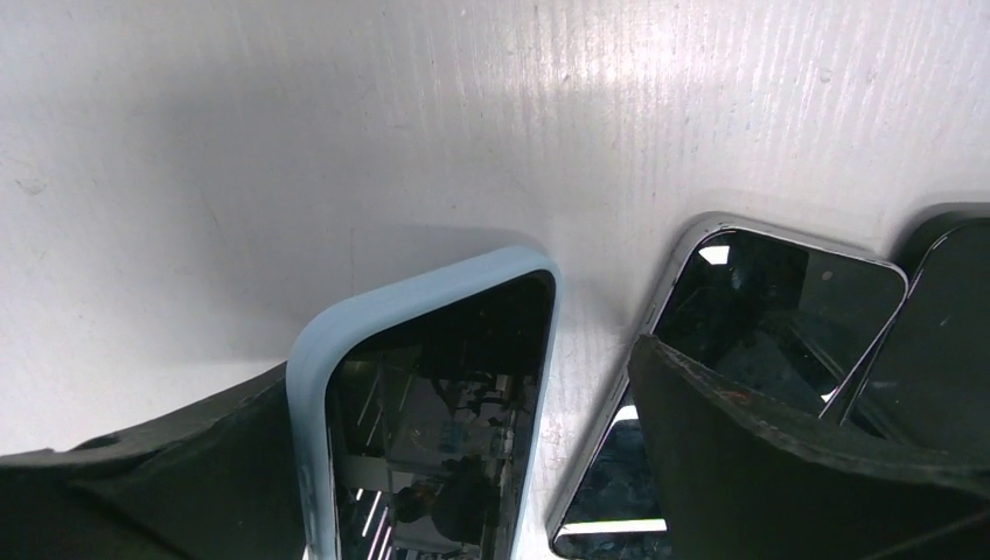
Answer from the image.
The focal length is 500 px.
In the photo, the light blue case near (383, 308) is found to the left of the gripper.
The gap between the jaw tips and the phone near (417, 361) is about 33 mm.
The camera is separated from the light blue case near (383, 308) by 118 mm.
